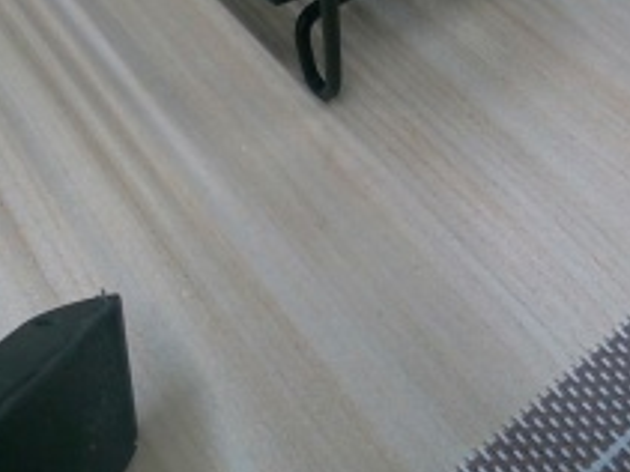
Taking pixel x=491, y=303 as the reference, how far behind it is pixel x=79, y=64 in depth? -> 3.6 centimeters.
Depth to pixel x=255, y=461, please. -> 9.5 centimeters.
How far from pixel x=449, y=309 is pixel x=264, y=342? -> 3.0 centimeters.
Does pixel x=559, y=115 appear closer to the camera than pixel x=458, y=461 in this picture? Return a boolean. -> False
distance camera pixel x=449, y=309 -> 10.5 centimeters.
